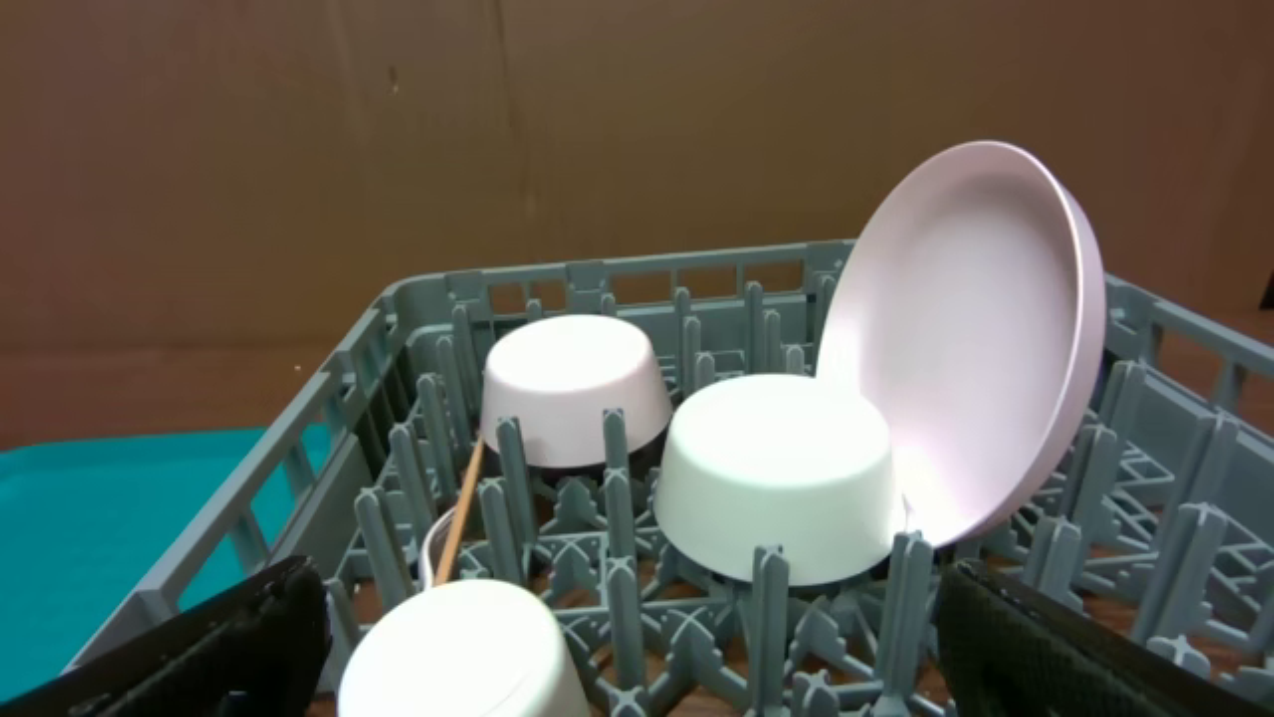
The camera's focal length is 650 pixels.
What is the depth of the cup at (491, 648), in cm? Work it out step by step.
True span ~ 5.5 cm
Endpoints: (357, 648), (568, 648)
Span in the image = 568 - 357 = 211 px
Distance = focal length * true span / span in the image = 650 * 5.5 / 211 = 16.9 cm
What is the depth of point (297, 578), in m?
0.087
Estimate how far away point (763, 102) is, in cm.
53.3
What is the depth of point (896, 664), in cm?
25.2
